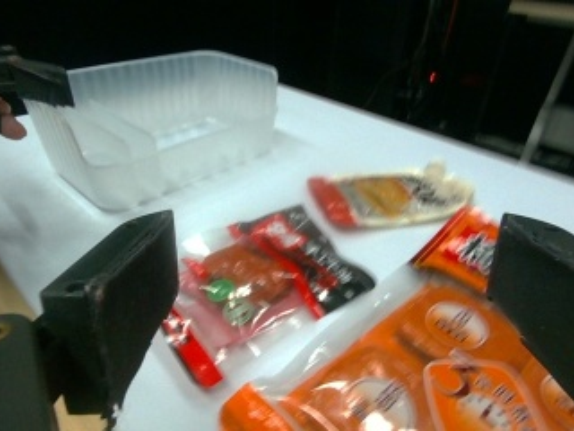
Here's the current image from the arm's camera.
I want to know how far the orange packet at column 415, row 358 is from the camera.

That's 21.5 centimetres.

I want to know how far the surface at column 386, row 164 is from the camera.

That's 46.4 centimetres.

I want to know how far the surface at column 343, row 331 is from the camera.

That's 25.6 centimetres.

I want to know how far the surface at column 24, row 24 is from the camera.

That's 100.1 centimetres.

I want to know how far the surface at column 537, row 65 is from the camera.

That's 167.6 centimetres.

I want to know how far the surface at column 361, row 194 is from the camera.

That's 36.5 centimetres.

